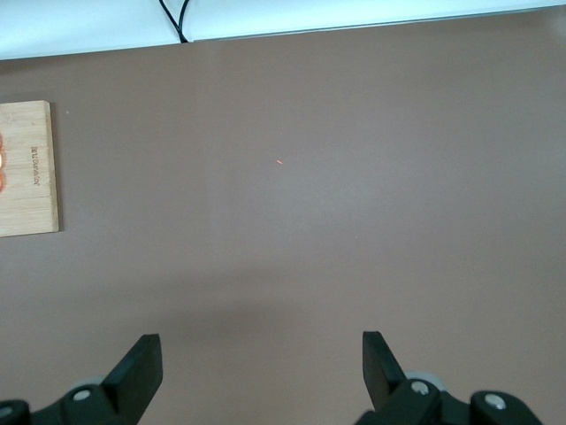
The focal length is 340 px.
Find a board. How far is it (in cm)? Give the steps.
Position in the image: (28, 190)
Opposite edges: (29, 102), (29, 234)
Apparent size = 234 - 102 = 132 px
Physical size: about 23.9 cm
Depth = focal length * physical size / apparent size = 340 * 23.9 / 132 = 61.6 cm
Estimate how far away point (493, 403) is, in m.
0.094
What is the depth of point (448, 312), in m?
0.615
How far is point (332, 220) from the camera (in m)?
0.622
